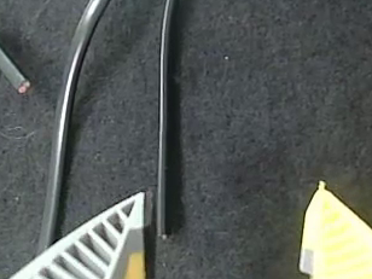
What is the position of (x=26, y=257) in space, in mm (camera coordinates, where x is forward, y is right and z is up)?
(163, -47, -35)

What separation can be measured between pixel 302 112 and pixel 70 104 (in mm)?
67

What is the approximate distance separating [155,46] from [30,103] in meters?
0.044

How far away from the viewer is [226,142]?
0.147m

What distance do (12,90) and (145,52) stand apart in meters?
0.046

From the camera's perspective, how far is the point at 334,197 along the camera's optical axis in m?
0.128

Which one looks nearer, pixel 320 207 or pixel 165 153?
pixel 320 207

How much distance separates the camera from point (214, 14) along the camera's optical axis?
152 mm

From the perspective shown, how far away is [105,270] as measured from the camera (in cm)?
10.1

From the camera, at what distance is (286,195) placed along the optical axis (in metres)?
0.140

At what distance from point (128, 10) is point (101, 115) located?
0.032 meters

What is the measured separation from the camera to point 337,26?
0.461 feet

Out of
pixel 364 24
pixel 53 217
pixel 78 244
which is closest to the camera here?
pixel 78 244

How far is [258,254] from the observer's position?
141 mm

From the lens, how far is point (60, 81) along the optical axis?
0.545 feet

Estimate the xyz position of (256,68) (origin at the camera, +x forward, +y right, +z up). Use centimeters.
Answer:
(14.6, 1.9, 1.9)

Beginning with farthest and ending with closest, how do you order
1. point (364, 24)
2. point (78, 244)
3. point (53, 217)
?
1. point (53, 217)
2. point (364, 24)
3. point (78, 244)

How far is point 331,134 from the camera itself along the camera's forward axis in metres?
0.138

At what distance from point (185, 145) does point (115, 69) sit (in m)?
0.032

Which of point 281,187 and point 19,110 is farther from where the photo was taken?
point 19,110

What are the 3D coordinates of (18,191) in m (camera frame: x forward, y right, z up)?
(0.167, -0.051, -0.016)

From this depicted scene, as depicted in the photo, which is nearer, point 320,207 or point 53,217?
point 320,207
